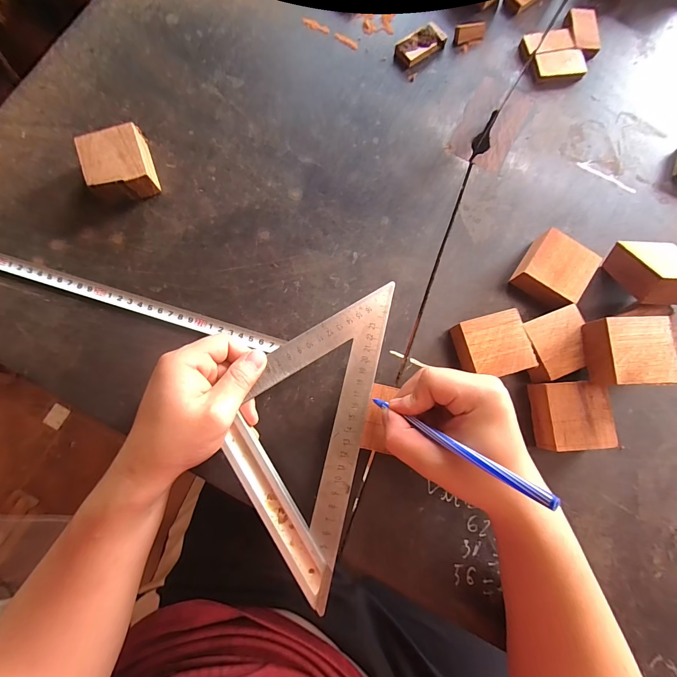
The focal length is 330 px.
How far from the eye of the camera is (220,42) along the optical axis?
1.201 ft

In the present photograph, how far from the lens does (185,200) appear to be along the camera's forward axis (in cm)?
33.2

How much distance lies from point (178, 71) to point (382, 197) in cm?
26.1

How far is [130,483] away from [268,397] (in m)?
0.119

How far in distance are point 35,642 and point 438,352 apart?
0.377 meters

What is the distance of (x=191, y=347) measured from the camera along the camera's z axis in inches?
9.81

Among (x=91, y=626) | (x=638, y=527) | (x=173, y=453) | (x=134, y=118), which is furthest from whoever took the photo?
(x=134, y=118)

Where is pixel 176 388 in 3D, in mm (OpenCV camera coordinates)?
(-113, 35, 231)

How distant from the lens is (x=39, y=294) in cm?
30.9

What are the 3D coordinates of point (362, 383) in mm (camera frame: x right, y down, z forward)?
(21, 39, 282)

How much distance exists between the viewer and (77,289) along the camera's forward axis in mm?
312

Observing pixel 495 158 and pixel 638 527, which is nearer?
pixel 638 527

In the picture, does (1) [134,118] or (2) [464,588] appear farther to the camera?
(1) [134,118]

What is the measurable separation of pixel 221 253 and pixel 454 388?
24.8 cm

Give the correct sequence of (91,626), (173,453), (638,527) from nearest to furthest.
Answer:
1. (173,453)
2. (91,626)
3. (638,527)

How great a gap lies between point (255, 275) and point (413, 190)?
184mm

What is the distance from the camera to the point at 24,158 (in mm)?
332

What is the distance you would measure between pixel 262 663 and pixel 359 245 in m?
0.416

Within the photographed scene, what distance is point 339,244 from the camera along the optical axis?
1.088 ft

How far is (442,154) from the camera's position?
352mm

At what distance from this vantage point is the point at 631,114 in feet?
1.223

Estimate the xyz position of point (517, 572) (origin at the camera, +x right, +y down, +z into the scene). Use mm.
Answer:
(124, 163, 230)

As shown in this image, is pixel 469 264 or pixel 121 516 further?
pixel 469 264
